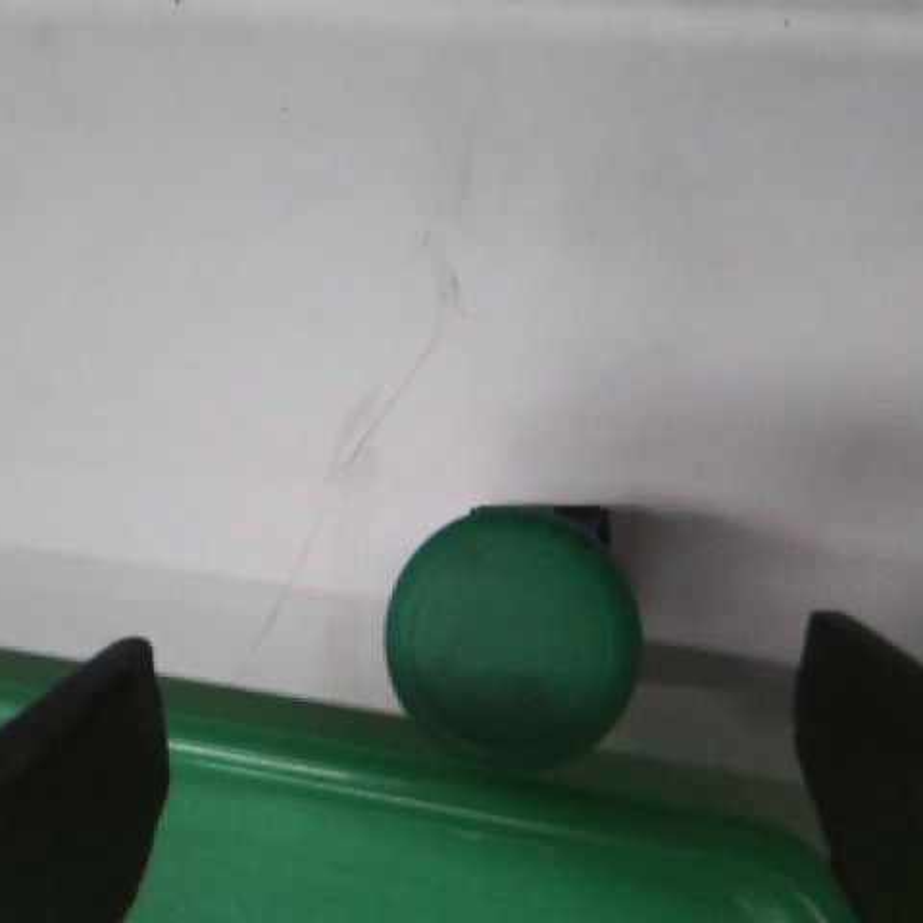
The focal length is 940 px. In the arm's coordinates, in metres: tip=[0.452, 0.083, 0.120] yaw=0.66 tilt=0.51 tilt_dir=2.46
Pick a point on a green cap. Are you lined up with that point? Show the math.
Green cap: pixel (516, 635)
Where the gripper would land: (515, 675)
Offset right in the image ≈ 0.001 m
Offset up in the image ≈ 0.006 m
Image right, in the arm's axes = (cos(yaw), sin(yaw)) = (cos(0.66), sin(0.66)) = (0.790, 0.613)
Image up, in the arm's axes = (-sin(yaw), cos(yaw)) = (-0.613, 0.790)
Move = offset right · image right + offset up · image up = 0.001 · (0.790, 0.613) + 0.006 · (-0.613, 0.790) = (-0.003, 0.005) m
Target = tip + move = (0.452, 0.083) + (-0.003, 0.005) = (0.449, 0.088) m
Distance to move = √((-0.003)² + 0.005²) = 0.006 m
Lined up (within 0.02 m)? 0.006 < 0.02, so yes
